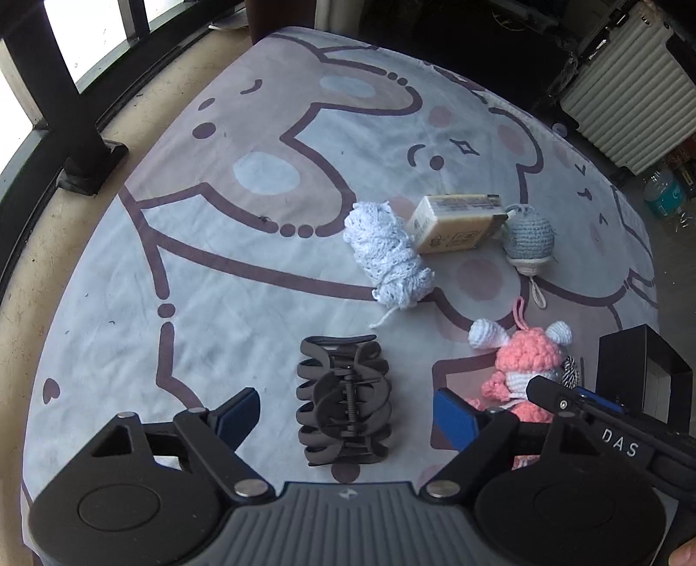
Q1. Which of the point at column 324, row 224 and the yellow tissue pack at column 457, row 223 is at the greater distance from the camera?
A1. The point at column 324, row 224.

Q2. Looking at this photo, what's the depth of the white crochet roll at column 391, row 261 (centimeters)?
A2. 21.7 centimeters.

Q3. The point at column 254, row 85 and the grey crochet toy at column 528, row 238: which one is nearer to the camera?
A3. The grey crochet toy at column 528, row 238.

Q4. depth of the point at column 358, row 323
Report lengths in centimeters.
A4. 24.4 centimeters.

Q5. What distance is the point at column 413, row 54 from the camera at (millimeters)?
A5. 559 millimeters.

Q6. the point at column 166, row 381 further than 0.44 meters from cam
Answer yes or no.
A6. No.

